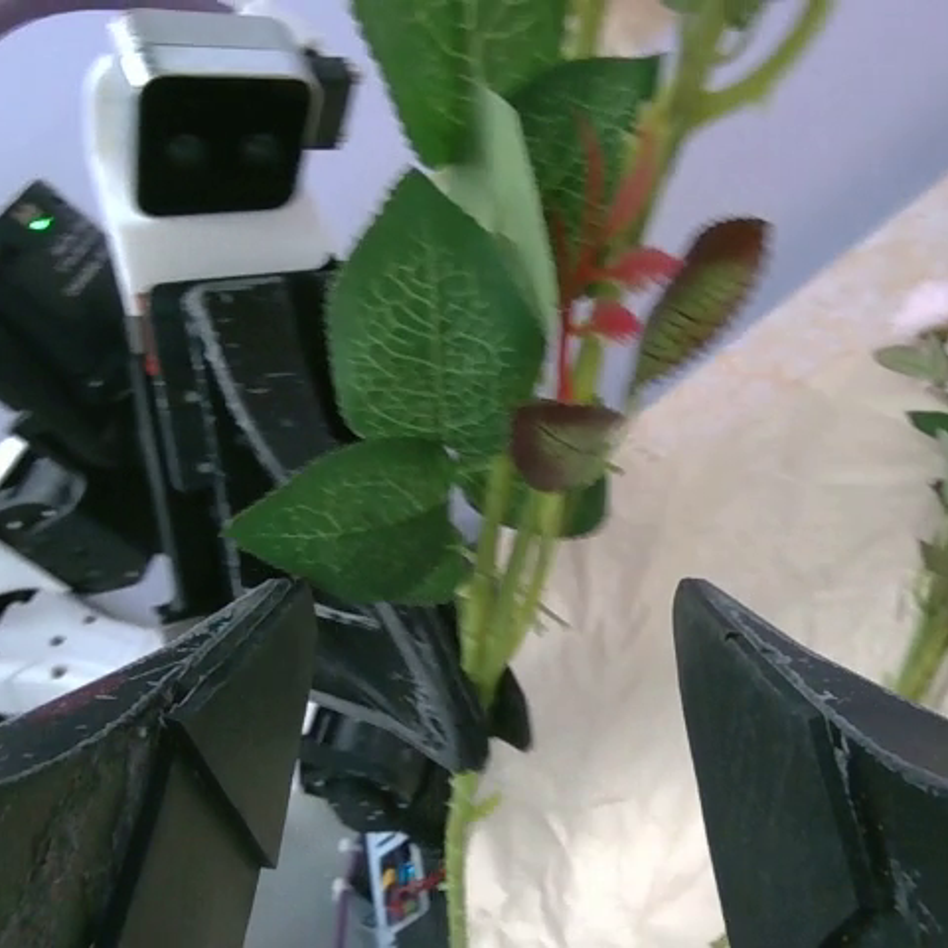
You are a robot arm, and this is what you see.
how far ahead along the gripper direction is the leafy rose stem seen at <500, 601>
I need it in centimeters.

0.5 cm

